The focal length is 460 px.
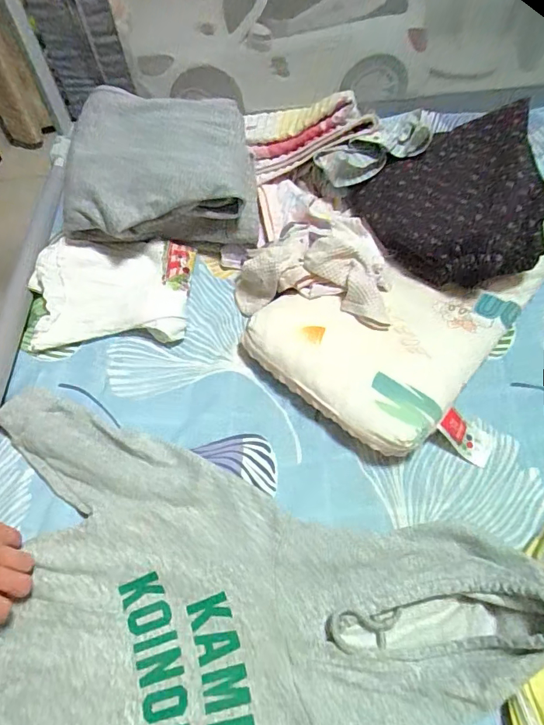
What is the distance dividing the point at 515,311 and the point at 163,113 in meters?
0.55

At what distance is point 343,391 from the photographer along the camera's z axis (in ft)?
1.78

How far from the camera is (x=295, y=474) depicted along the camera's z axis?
0.54m

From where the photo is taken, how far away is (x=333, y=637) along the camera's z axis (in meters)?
0.45

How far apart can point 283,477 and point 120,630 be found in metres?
0.23

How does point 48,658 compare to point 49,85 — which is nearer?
point 48,658

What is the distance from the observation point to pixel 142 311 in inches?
23.91

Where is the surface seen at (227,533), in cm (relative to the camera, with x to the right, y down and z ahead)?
(-4.9, 18.3, 50.0)

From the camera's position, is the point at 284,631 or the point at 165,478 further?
the point at 165,478

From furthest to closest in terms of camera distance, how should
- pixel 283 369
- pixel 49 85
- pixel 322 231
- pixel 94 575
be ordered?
pixel 49 85
pixel 322 231
pixel 283 369
pixel 94 575

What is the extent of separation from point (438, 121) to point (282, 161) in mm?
317

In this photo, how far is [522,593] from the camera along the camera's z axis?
0.44 metres

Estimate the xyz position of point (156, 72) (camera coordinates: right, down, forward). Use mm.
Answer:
(-372, -933, 1456)

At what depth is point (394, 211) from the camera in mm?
653

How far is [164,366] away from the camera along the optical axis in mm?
608

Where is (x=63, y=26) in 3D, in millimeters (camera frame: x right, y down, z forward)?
(-322, -518, 691)

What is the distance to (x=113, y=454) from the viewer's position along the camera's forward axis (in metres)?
0.52

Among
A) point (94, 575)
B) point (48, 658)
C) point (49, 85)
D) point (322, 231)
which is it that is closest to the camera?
point (48, 658)

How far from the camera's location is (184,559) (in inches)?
19.23

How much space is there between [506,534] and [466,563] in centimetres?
7.2

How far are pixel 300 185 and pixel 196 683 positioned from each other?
64.5 cm

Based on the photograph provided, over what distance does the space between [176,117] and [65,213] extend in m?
0.21
